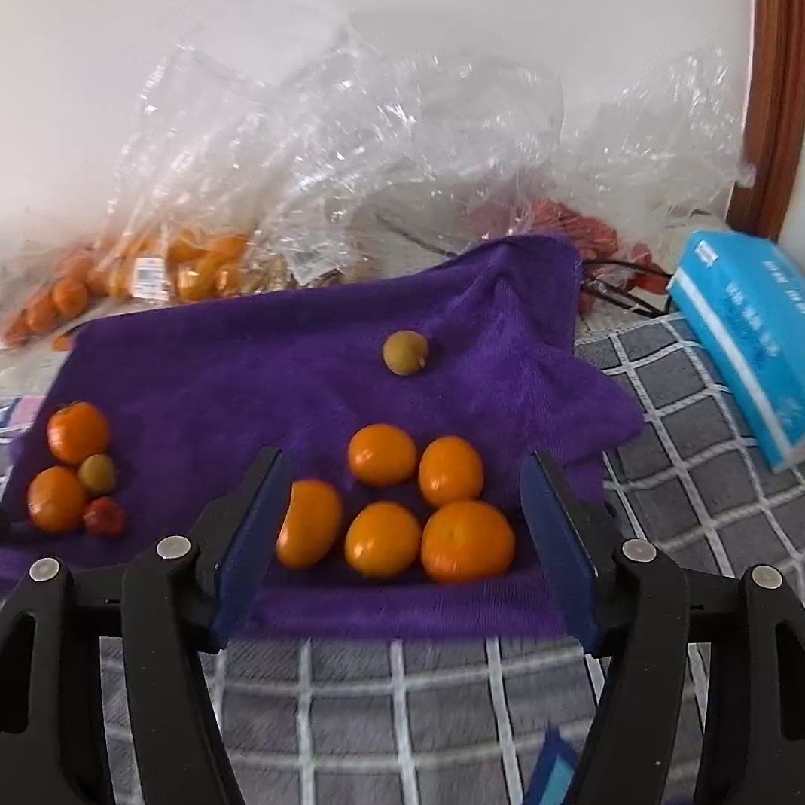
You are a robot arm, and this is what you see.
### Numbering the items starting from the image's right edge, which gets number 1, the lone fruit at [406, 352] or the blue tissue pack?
the blue tissue pack

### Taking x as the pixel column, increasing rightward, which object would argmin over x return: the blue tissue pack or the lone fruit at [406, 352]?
the lone fruit

